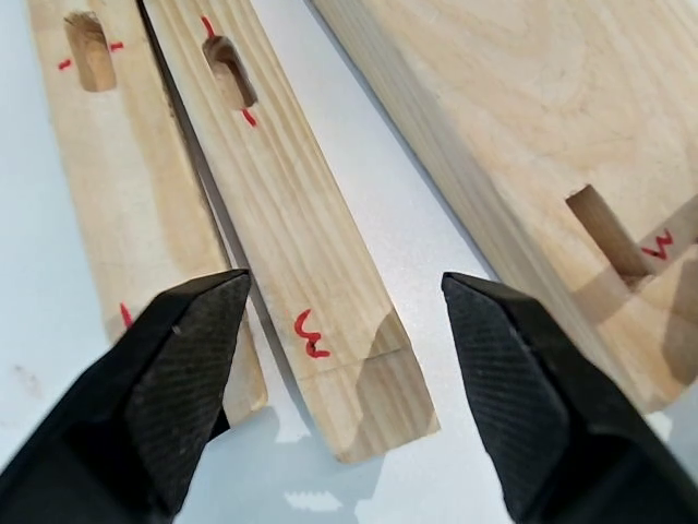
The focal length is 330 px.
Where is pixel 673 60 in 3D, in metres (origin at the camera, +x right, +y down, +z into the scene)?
(0.135, -0.087, 0.132)

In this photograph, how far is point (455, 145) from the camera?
0.384ft

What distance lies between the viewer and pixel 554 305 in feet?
0.37

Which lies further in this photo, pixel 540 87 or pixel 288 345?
pixel 540 87

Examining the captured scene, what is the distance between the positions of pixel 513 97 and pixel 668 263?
77mm

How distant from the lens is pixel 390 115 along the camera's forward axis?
0.14 m

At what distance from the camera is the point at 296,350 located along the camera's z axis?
0.10 metres

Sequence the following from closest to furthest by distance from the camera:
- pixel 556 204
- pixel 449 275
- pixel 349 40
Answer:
pixel 449 275, pixel 556 204, pixel 349 40

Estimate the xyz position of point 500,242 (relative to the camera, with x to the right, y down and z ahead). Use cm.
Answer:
(5.6, -1.0, 12.0)

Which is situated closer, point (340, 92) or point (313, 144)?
point (313, 144)

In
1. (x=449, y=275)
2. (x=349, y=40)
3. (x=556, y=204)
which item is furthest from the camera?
(x=349, y=40)

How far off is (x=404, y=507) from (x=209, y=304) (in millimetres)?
93

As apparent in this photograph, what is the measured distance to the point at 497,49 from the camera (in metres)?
0.12

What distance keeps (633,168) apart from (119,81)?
18.3cm

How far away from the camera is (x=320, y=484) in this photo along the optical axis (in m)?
0.11

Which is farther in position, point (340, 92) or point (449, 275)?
point (340, 92)

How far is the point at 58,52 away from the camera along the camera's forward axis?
4.59 inches

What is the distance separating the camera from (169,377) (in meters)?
0.06

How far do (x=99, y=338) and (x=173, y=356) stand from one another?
7.0 cm

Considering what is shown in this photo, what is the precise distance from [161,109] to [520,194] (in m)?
0.12

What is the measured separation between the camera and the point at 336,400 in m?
0.10

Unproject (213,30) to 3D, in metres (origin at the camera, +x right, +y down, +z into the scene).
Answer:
(-0.048, -0.087, 0.119)

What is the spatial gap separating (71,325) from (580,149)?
0.606ft
